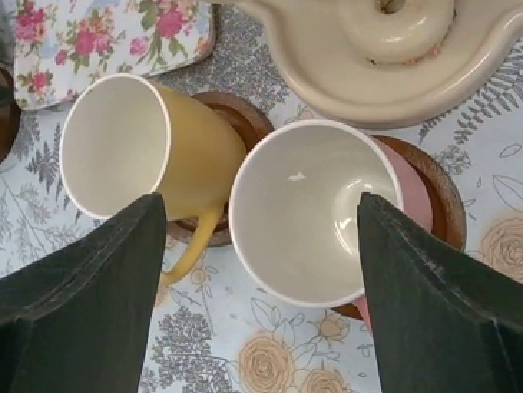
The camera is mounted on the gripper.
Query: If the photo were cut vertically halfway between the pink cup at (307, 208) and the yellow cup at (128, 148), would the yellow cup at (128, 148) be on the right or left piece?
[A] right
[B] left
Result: [B] left
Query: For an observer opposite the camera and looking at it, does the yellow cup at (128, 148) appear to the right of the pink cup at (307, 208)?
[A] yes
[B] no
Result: [A] yes
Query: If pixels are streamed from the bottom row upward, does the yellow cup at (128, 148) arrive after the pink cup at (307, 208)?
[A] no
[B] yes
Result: [B] yes
